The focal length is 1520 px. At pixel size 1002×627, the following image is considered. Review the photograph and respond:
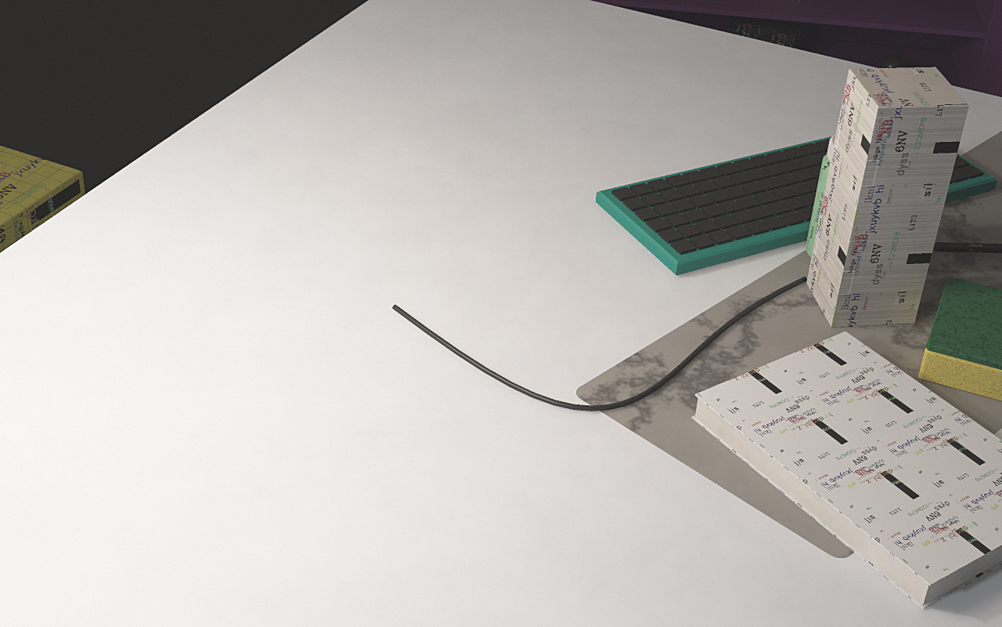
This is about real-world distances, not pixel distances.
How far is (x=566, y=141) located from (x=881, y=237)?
38.0cm

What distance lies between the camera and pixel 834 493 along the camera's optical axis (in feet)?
3.351

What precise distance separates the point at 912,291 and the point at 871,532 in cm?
28.5

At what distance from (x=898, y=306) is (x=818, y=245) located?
0.265 feet

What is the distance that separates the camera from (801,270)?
50.72 inches

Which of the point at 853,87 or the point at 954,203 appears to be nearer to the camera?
the point at 853,87

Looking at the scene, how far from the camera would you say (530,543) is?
99.9 centimetres

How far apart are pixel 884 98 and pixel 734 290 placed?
8.52 inches

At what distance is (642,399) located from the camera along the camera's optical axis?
1.131 meters

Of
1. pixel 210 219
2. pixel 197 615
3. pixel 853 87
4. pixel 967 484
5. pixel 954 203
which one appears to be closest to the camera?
pixel 197 615

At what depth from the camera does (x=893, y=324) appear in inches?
48.36

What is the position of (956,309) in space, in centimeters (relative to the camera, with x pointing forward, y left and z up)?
(118.9, -35.7, 0.3)

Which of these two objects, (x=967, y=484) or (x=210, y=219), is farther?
(x=210, y=219)

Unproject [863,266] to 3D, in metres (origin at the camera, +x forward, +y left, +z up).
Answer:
(1.189, -0.284, 0.037)

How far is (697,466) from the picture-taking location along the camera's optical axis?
107.1 centimetres

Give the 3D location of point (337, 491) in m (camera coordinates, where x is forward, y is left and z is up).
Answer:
(1.031, 0.111, -0.121)

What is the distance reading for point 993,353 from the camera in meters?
1.143

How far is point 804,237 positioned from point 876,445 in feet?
0.992

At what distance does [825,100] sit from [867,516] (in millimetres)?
663

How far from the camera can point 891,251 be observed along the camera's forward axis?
1.185 metres

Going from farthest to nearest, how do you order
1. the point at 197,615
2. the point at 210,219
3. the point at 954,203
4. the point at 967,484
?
the point at 954,203 → the point at 210,219 → the point at 967,484 → the point at 197,615

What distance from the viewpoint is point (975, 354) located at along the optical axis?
114.0 centimetres
